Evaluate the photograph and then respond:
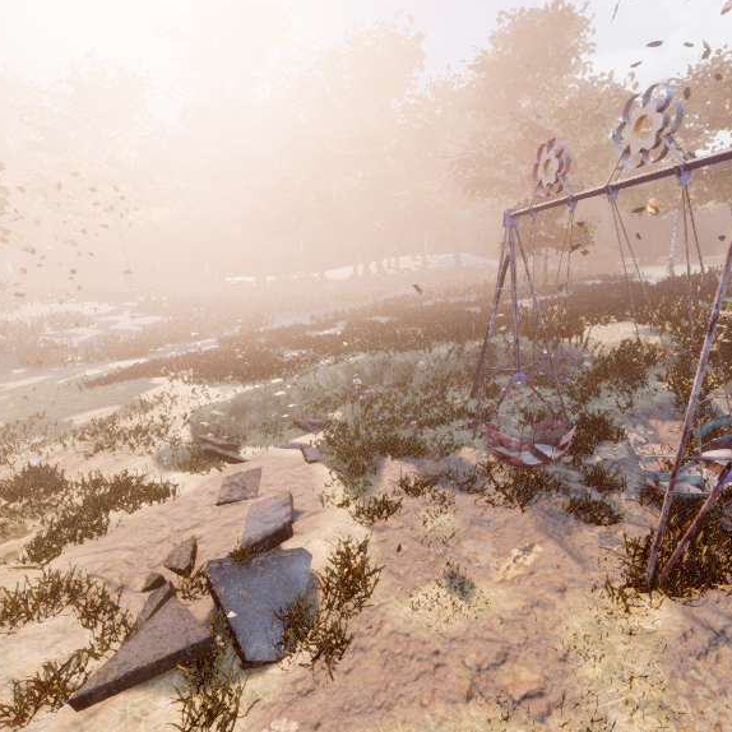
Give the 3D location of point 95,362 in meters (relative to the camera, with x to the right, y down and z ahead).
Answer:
(-19.67, -0.23, 30.07)

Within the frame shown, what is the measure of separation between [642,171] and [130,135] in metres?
63.1

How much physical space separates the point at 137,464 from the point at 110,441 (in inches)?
87.6

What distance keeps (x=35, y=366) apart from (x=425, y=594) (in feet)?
108

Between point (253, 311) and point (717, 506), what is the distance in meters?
46.0

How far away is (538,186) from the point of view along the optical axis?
9.31m

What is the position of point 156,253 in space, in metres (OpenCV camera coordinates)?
(-39.21, -21.14, 77.10)

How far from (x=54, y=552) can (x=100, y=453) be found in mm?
6024

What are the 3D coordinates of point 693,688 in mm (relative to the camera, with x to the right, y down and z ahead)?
(3871, 3807, 4772)

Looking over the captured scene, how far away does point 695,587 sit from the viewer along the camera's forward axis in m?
6.05

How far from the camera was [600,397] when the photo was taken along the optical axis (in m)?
13.3

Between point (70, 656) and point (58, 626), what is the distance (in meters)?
0.65

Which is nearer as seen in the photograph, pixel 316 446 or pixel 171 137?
pixel 316 446

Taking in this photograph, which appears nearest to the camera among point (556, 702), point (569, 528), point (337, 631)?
point (556, 702)

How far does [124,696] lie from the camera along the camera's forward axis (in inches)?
225

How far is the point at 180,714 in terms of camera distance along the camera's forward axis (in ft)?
17.5

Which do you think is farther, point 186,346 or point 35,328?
point 35,328

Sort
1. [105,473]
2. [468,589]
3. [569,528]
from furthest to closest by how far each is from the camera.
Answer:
1. [105,473]
2. [569,528]
3. [468,589]

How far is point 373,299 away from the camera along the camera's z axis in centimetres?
5172

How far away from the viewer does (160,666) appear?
18.5 feet

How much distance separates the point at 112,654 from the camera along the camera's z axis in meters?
6.42

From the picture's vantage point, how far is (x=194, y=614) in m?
6.95

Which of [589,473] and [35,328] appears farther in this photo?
[35,328]
